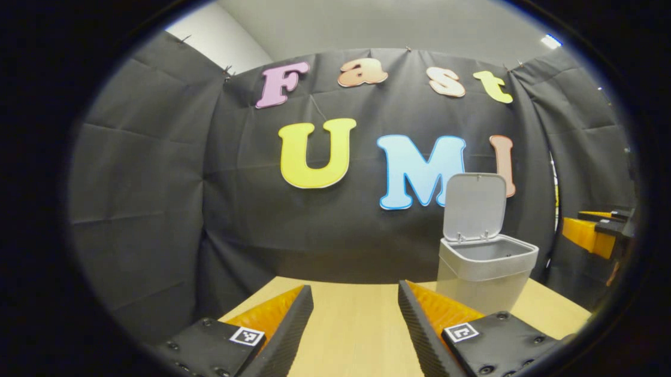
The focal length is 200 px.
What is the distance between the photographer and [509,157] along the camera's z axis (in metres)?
0.71

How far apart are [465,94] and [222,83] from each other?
1.56m

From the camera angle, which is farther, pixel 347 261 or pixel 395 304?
pixel 347 261

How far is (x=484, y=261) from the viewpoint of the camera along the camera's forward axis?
0.878ft

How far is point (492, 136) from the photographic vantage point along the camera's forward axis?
2.434 ft

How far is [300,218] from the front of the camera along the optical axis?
2.716 feet

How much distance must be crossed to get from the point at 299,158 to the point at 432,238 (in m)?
0.72

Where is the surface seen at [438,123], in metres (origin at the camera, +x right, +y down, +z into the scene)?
(0.489, -0.370, 0.788)

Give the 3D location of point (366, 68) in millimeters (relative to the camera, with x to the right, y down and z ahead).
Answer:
(157, -787, 888)

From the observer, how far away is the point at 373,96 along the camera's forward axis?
2.780 feet

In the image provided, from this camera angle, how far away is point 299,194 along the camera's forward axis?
83.5cm

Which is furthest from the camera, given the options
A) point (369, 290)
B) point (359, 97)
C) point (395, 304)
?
point (359, 97)

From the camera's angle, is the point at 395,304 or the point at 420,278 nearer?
the point at 395,304

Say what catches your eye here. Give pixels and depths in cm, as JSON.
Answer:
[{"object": "table", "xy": [352, 346], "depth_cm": 34.2}]

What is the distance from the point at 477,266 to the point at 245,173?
0.99m

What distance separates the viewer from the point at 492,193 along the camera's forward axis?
0.45 metres

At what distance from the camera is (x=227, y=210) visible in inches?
34.70

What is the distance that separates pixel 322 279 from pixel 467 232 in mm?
675
